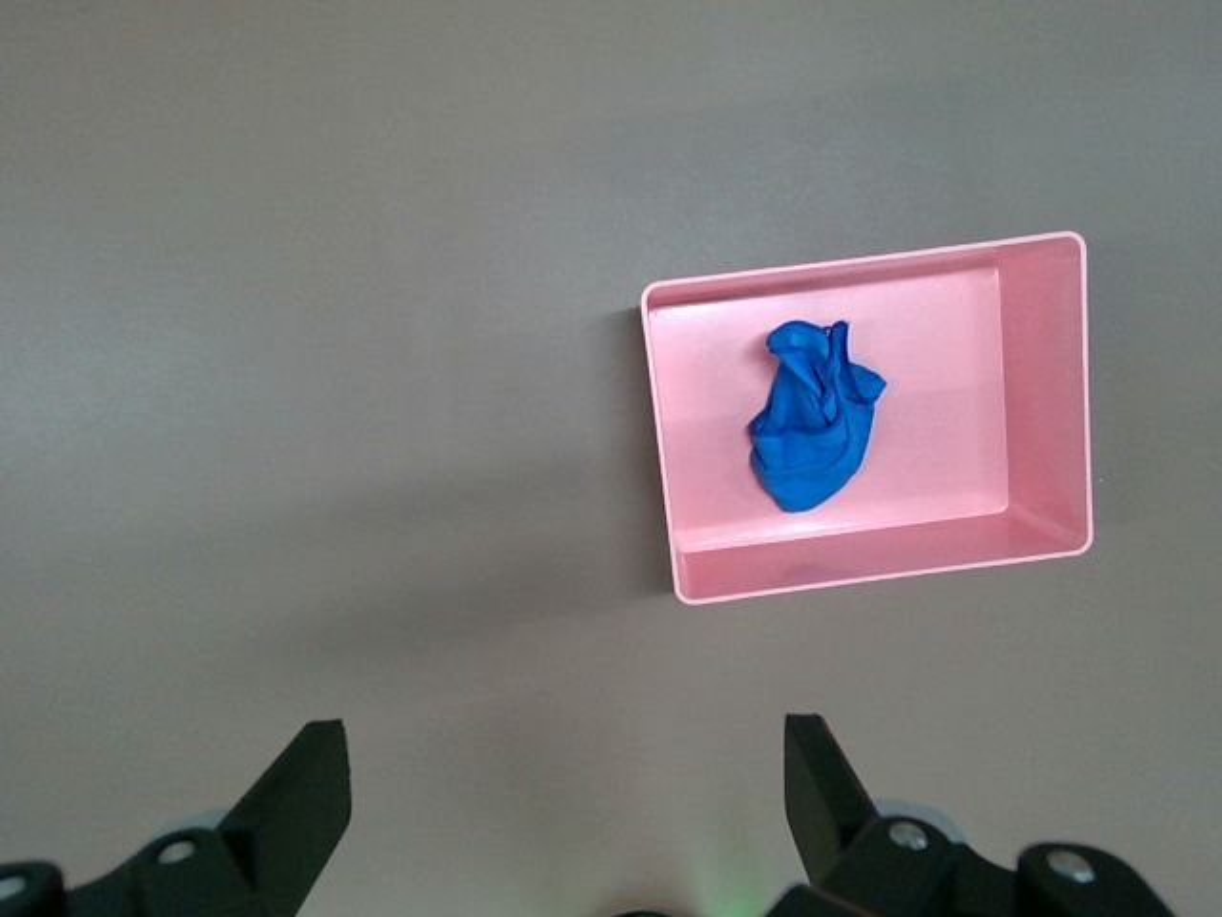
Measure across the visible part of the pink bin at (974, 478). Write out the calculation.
Actual size ≈ 33.1 cm
Edge pixels: (659, 444), (1088, 392)
Apparent size = √((1088 − 659)² + (444 − 392)²) = 432 px
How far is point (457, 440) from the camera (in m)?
0.64
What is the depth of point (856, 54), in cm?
58.8
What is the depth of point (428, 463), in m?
0.64
